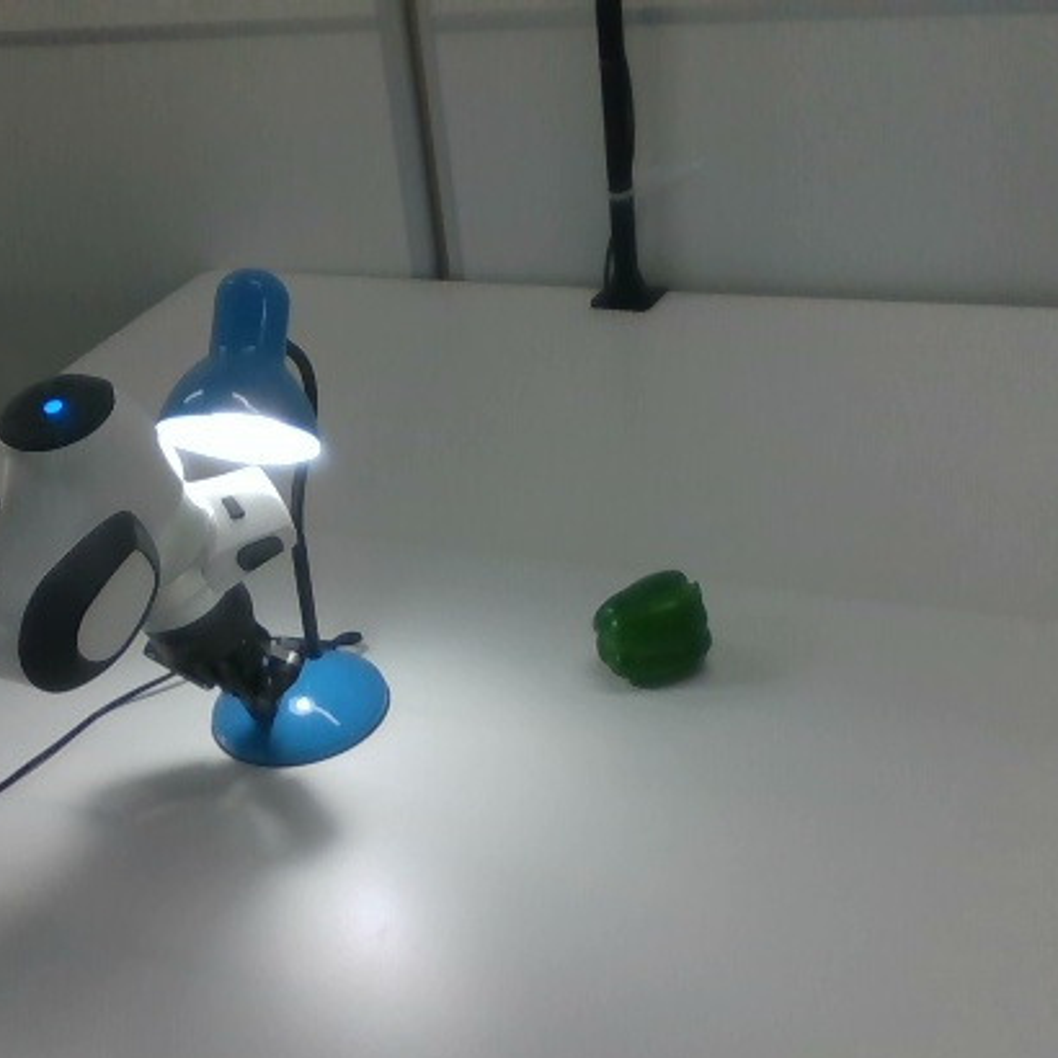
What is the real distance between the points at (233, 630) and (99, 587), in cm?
17.9
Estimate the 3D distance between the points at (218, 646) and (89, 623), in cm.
17.4
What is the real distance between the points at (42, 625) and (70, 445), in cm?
10.2
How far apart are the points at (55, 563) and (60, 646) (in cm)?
4.6
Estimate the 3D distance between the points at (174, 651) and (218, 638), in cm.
3.2
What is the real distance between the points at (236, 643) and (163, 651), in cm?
4.9
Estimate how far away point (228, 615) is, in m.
1.040
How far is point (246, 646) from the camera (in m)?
1.073
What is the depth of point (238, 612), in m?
1.050
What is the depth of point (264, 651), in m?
1.084
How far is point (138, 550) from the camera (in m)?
0.905
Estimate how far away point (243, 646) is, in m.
1.073
